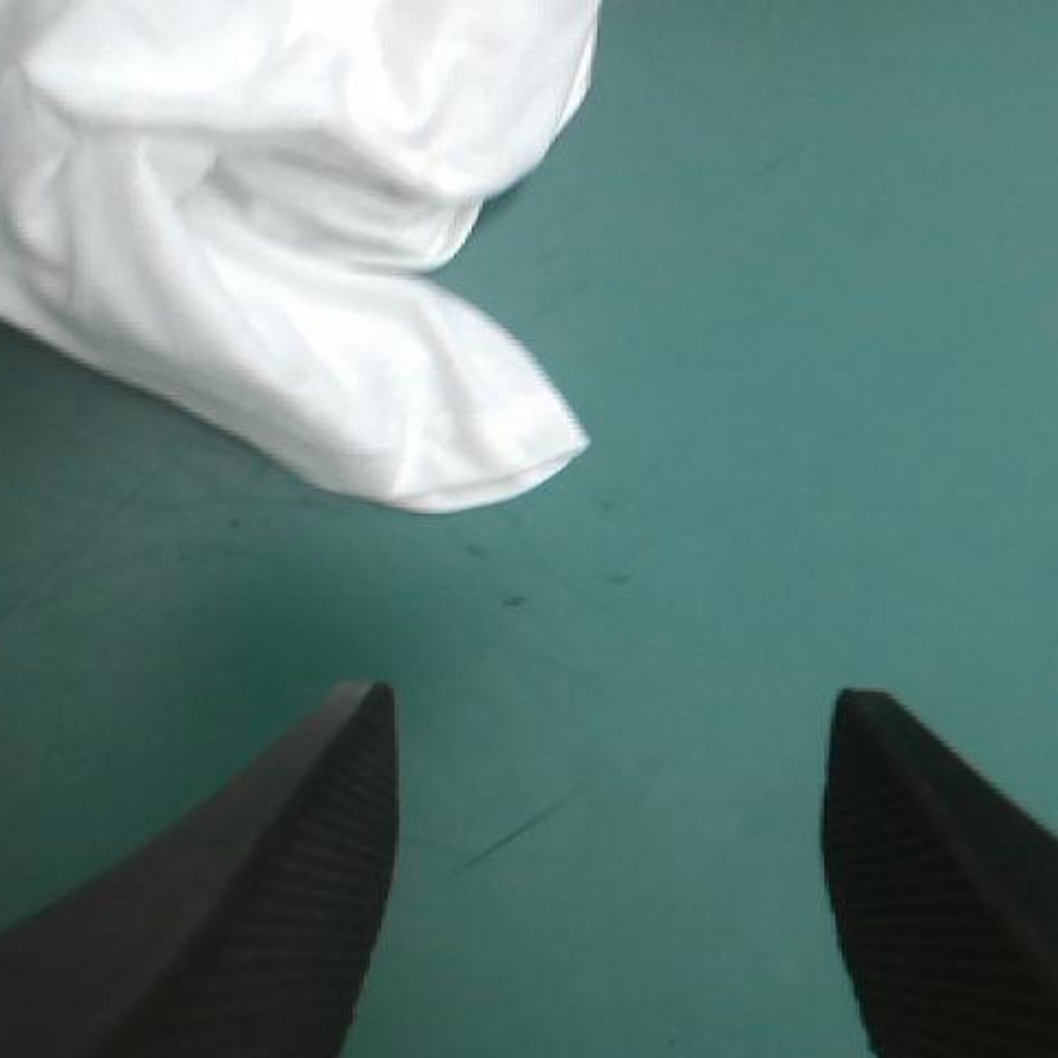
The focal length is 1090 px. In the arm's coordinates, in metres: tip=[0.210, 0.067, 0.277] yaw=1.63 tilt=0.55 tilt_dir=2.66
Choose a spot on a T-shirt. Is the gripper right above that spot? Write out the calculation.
T-shirt: at (408, 397)
Spot straight below the gripper: (394, 656)
Gap right in the picture ≈ 0.000 m
Gap up in the picture ≈ 0.073 m
Picture right, in the arm's axes = (cos(yaw), sin(yaw)) = (cos(1.63), sin(1.63)) = (-0.059, 0.998)
Picture up, in the arm's axes = (-sin(yaw), cos(yaw)) = (-0.998, -0.059)
Move = gap right * picture right + gap up * picture up = 0.000 * (-0.059, 0.998) + 0.073 * (-0.998, -0.059) = (-0.073, -0.004) m
Target = tip + move = (0.210, 0.067) + (-0.073, -0.004) = (0.137, 0.063) m
Length of the move = sqrt((-0.073)^2 + (-0.004)^2) = 0.073 m
Lined up (within 0.02 m)? 0.073 >= 0.02, so no
